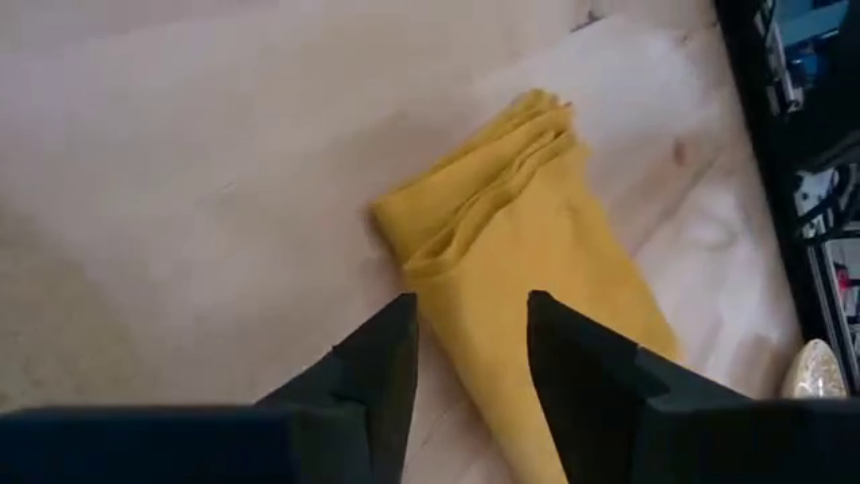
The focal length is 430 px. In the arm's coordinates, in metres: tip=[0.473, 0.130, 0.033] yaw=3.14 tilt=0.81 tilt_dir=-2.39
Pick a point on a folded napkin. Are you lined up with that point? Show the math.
Folded napkin: pixel (538, 227)
Where the gripper would land if it went straight down: (390, 314)
Error right in the picture ≈ 0.057 m
Error up in the picture ≈ 0.032 m
Picture right, in the arm's axes = (cos(yaw), sin(yaw)) = (cos(3.14), sin(3.14)) = (-1.000, 0.002)
Picture up, in the arm's axes = (-sin(yaw), cos(yaw)) = (-0.002, -1.000)
Move = error right * picture right + error up * picture up = 0.057 * (-1.000, 0.002) + 0.032 * (-0.002, -1.000) = (-0.057, -0.032) m
New position = tip + move = (0.473, 0.130) + (-0.057, -0.032) = (0.416, 0.098) m
Length of the move = sqrt((-0.057)^2 + (-0.032)^2) = 0.065 m
Lined up (within 0.02 m)? 0.065 >= 0.02, so no
